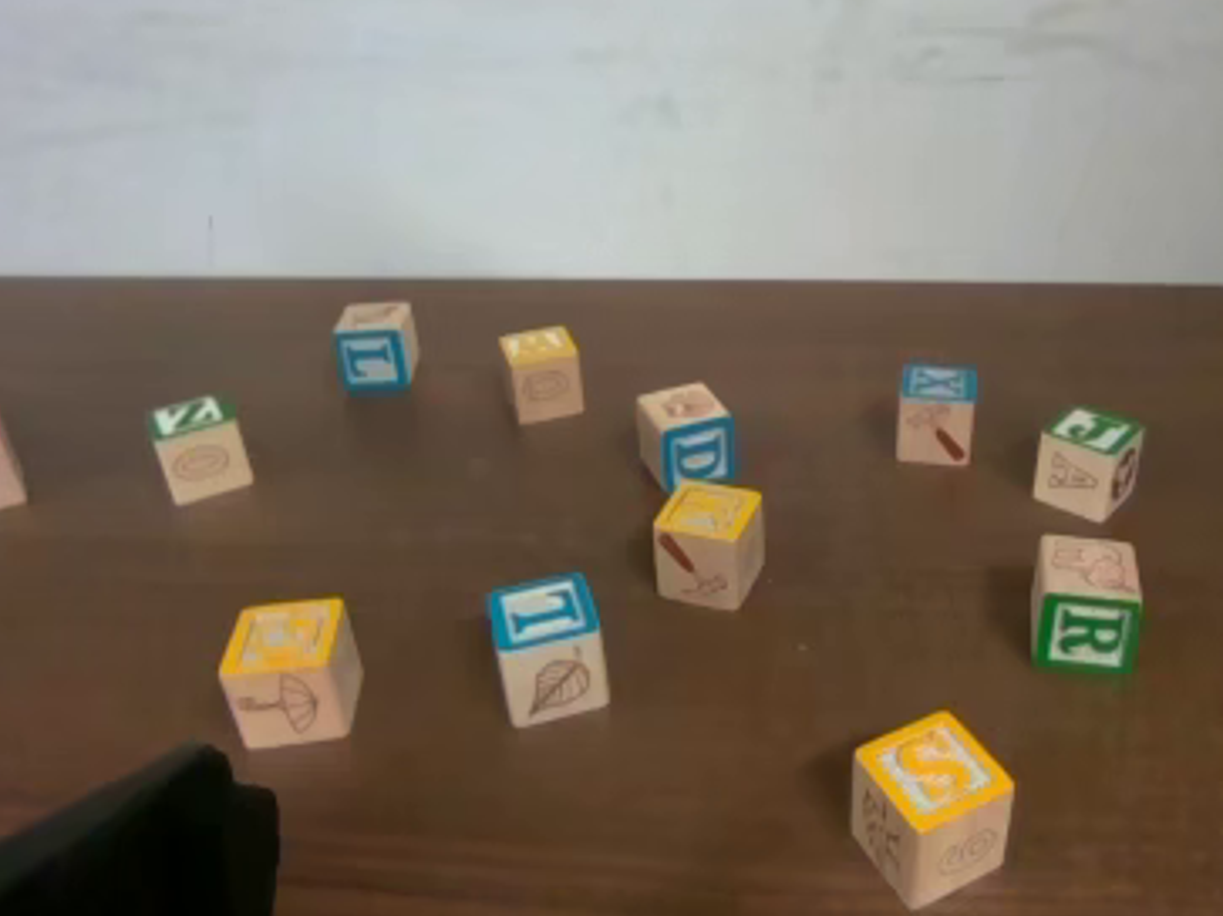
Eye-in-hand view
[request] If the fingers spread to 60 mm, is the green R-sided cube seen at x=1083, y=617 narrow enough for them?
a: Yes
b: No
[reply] a: Yes
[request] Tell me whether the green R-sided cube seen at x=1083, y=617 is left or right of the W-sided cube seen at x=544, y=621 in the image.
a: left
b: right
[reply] b: right
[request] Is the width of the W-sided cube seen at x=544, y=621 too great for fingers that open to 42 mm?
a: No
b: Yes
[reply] a: No
